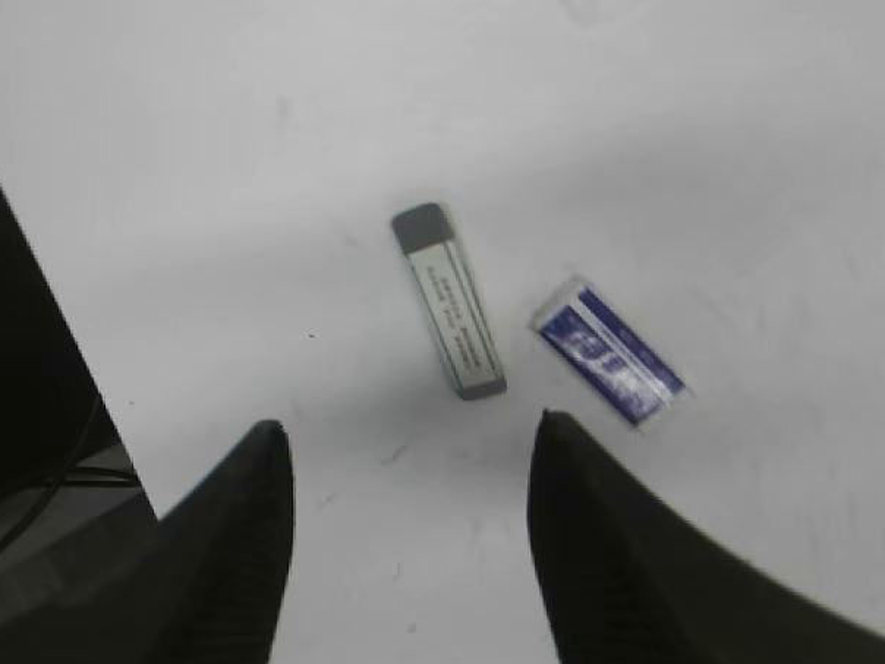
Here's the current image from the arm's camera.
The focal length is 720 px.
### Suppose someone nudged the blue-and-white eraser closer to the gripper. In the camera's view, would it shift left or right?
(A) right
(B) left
B

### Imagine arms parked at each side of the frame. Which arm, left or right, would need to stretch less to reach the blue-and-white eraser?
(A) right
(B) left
A

